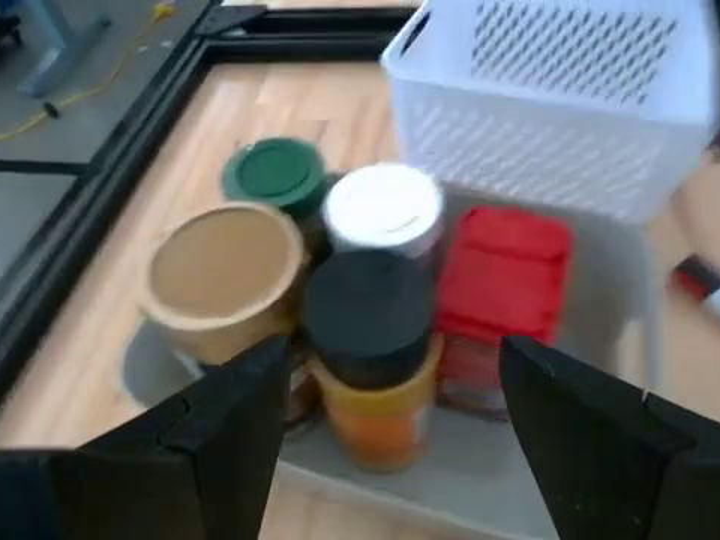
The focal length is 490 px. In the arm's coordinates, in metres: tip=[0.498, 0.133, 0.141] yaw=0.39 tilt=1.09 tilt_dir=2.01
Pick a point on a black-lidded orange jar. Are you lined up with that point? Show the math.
Black-lidded orange jar: pixel (374, 356)
Where the gripper would land, going straight down: (411, 508)
Offset right in the picture ~ -0.007 m
Offset up in the picture ~ 0.021 m
Picture right, in the arm's axes = (cos(yaw), sin(yaw)) = (cos(0.39), sin(0.39)) = (0.925, 0.380)
Picture up, in the arm's axes = (-sin(yaw), cos(yaw)) = (-0.380, 0.925)
Move = offset right * picture right + offset up * picture up = -0.007 * (0.925, 0.380) + 0.021 * (-0.380, 0.925) = (-0.014, 0.017) m
New position = tip + move = (0.498, 0.133) + (-0.014, 0.017) = (0.484, 0.150) m
Distance to move = sqrt((-0.014)**2 + 0.017**2) = 0.022 m
Lined up (within 0.02 m)? 0.022 >= 0.02, so no
